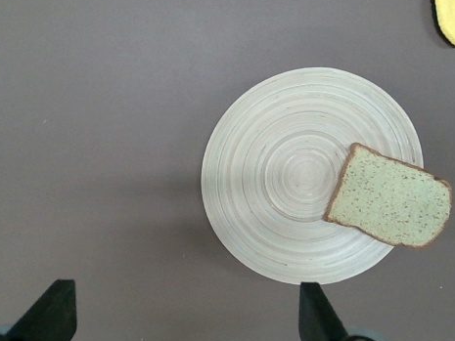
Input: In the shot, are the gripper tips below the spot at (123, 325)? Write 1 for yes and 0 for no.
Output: 0
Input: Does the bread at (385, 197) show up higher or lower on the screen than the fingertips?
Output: higher
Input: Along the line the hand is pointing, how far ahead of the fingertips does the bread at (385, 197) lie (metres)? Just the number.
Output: 0.333
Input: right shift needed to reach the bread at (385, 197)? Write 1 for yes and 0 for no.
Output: 1
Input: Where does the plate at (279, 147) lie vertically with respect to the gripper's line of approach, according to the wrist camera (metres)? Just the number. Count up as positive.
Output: 0.028
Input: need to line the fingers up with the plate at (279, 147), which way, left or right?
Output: right
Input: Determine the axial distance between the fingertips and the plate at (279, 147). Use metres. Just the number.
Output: 0.371
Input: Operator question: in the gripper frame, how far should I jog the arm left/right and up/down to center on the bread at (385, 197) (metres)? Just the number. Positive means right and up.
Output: (0.236, -0.035)
